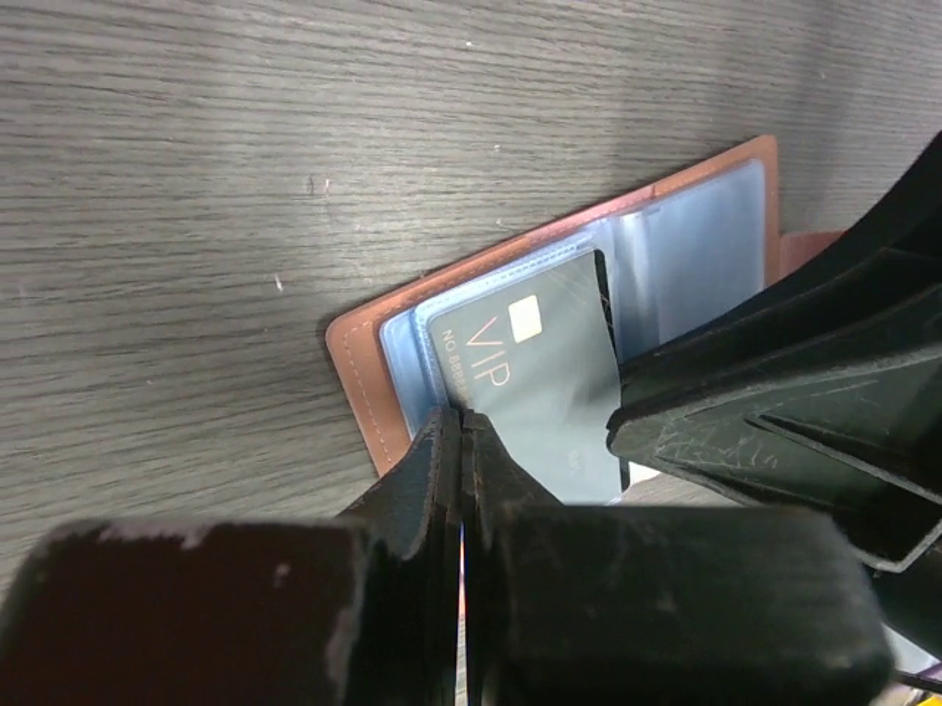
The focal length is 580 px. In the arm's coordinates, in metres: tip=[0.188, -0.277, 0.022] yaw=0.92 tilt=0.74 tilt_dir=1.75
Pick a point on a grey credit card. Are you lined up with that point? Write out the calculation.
Grey credit card: at (537, 368)
Going straight down, the gripper lands at: (439, 412)
Offset right in the picture ≈ 0.026 m
Offset up in the picture ≈ 0.010 m
Picture right, in the arm's axes = (cos(yaw), sin(yaw)) = (cos(0.92), sin(0.92)) = (0.606, 0.796)
Picture up, in the arm's axes = (-sin(yaw), cos(yaw)) = (-0.796, 0.606)
Move = offset right × picture right + offset up × picture up = 0.026 × (0.606, 0.796) + 0.010 × (-0.796, 0.606) = (0.008, 0.027) m
New position = tip + move = (0.188, -0.277) + (0.008, 0.027) = (0.196, -0.250) m
Distance to move = √(0.008² + 0.027²) = 0.028 m
Lined up (within 0.02 m)? 0.028 ≥ 0.02, so no
